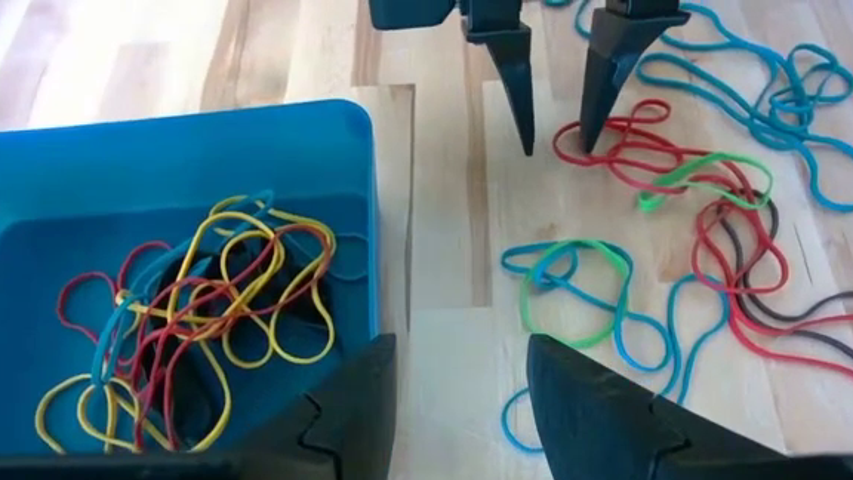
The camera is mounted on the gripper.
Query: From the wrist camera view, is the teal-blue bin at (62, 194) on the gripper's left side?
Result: Yep
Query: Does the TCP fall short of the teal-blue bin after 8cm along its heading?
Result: Yep
